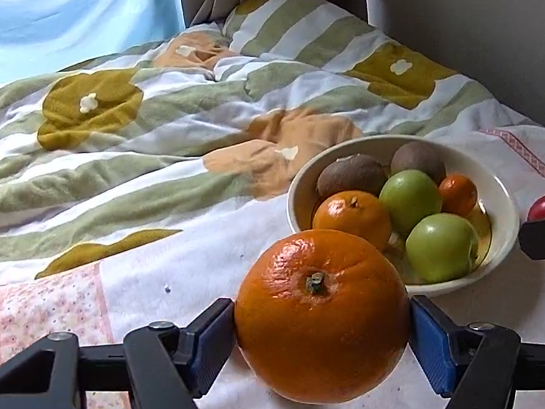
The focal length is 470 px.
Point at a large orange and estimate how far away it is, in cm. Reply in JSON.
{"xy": [321, 315], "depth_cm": 12.5}
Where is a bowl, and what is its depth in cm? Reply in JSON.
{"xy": [497, 206], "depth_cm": 40.2}
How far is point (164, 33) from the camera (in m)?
1.435
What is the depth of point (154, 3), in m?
1.374
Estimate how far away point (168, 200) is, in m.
0.709
